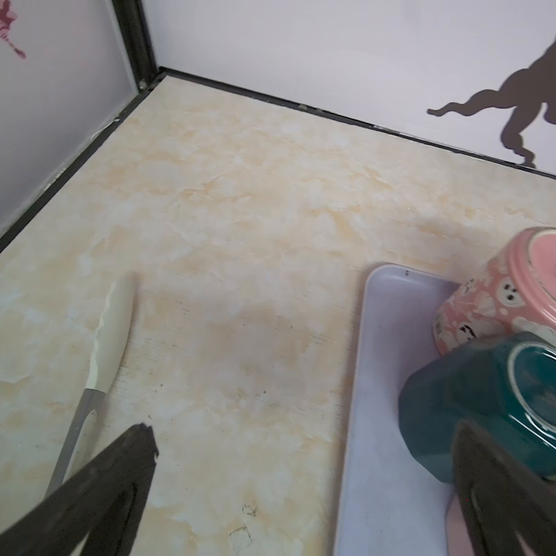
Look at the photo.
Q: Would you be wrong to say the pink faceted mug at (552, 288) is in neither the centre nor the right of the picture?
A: yes
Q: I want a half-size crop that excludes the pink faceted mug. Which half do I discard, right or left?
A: right
